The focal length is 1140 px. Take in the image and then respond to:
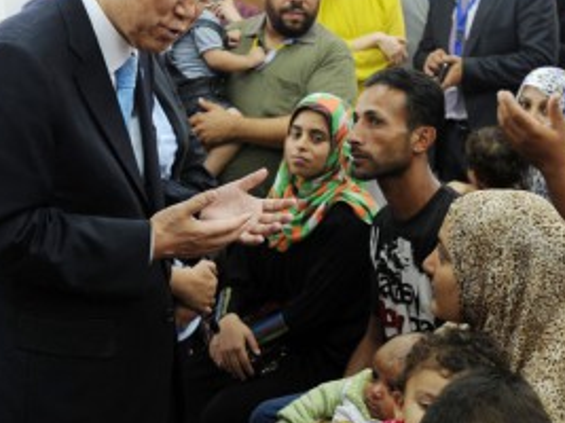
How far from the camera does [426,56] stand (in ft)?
15.0

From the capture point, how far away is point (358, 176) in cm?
294

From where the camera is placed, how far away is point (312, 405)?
2.52 metres

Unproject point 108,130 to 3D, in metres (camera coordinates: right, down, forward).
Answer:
(-0.27, -0.13, 1.79)

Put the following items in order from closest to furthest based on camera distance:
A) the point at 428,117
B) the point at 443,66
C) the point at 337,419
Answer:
1. the point at 337,419
2. the point at 428,117
3. the point at 443,66

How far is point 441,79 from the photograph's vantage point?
4283 millimetres

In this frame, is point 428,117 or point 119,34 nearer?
point 119,34

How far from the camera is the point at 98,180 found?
1.78m

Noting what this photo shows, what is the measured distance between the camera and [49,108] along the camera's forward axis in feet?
5.63

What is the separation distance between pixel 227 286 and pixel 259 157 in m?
0.70

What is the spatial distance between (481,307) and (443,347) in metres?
0.16

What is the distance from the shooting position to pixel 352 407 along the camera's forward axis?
2442 millimetres

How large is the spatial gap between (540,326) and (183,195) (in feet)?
2.79

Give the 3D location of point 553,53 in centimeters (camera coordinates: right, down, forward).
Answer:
(104, -61, 429)

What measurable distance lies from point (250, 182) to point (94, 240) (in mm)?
364

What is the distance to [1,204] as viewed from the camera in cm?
171

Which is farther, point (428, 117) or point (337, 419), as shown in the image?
point (428, 117)

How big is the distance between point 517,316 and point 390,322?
0.71 metres

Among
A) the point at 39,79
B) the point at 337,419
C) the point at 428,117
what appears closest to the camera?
the point at 39,79

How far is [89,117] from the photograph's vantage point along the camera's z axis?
1.77m

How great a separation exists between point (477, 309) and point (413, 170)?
0.76 m

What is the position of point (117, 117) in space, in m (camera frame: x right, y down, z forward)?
(-0.26, -0.15, 1.81)

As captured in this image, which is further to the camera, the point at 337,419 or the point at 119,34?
the point at 337,419
